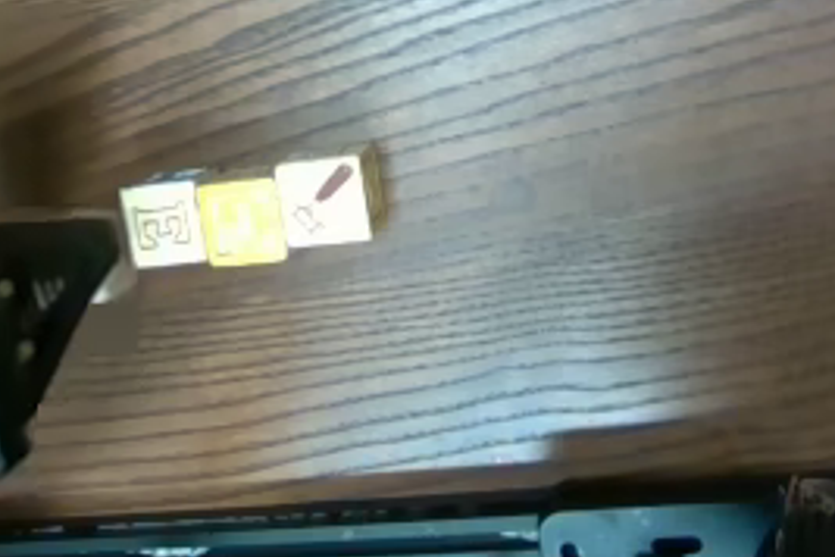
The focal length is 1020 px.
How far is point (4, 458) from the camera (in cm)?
27.9
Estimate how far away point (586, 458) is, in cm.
36.9
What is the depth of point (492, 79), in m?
0.356
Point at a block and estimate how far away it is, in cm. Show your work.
Location: (333, 201)
Edge pixels: (283, 209), (379, 193)
Span in pixels = sqrt((379 - 283)**2 + (209 - 193)**2) = 97 px
True span ~ 3.4 cm
Distance from the camera = focal length * true span / span in pixels = 1020 * 3.4 / 97 = 35.8 cm
